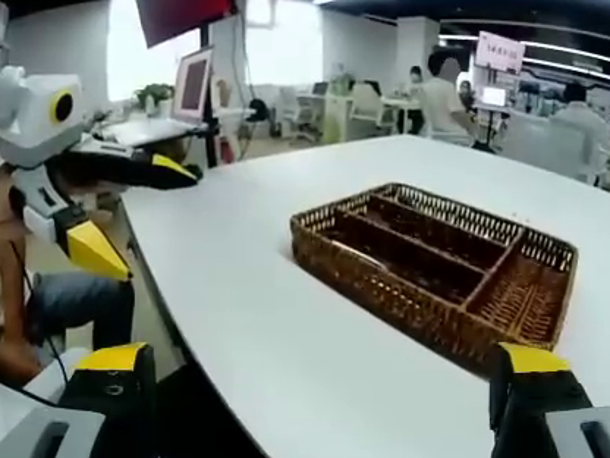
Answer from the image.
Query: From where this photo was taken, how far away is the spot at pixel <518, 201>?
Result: 61.9 centimetres
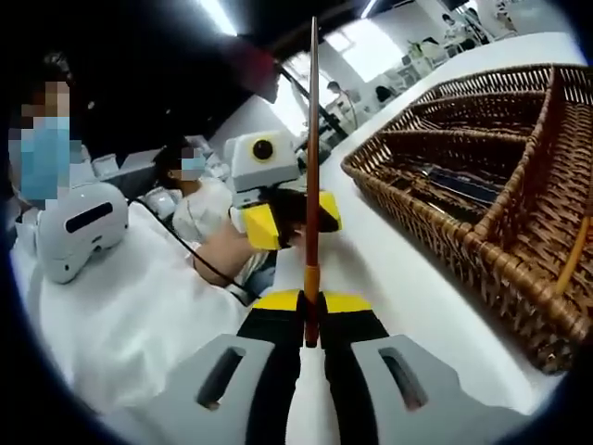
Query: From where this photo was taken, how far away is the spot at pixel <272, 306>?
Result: 8.3 centimetres
